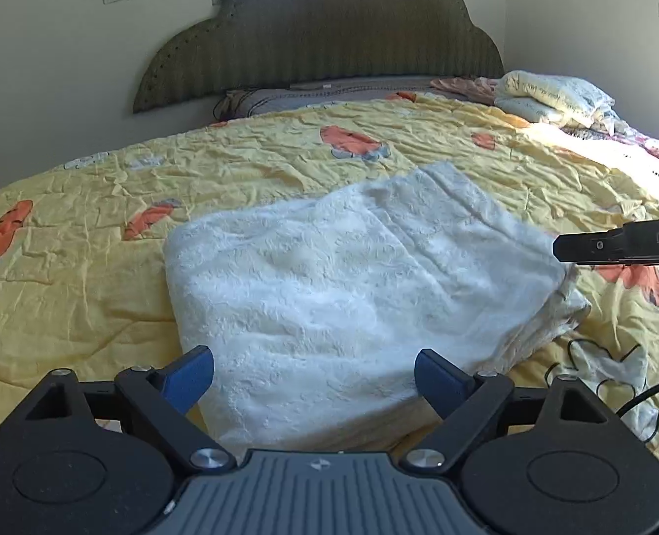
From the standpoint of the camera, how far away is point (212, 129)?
723 millimetres

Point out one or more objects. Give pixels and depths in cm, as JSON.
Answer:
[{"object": "white folded pants", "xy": [347, 290], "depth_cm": 22.5}, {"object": "yellow quilt", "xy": [76, 255], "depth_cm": 32.4}]

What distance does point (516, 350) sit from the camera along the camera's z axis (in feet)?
0.635

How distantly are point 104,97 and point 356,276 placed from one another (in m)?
1.441

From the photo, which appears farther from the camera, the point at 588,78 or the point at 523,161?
the point at 588,78

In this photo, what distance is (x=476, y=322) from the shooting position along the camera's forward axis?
0.195m

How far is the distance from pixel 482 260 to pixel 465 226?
4.3 centimetres

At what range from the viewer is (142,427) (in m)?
0.069

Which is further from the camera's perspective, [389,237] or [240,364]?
[389,237]

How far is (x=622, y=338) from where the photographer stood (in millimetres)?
212

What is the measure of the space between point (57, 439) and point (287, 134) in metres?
0.665

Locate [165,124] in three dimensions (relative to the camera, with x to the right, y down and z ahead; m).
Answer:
(-0.667, -0.583, 1.318)

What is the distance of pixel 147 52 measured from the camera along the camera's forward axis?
1130 mm

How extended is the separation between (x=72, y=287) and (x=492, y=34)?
8.151 feet

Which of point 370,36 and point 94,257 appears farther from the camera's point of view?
point 370,36

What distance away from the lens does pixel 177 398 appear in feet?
0.343

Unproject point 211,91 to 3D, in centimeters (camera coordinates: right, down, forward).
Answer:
(-47.2, -71.3, 131.5)

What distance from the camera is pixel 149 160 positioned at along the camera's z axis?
57.2 centimetres
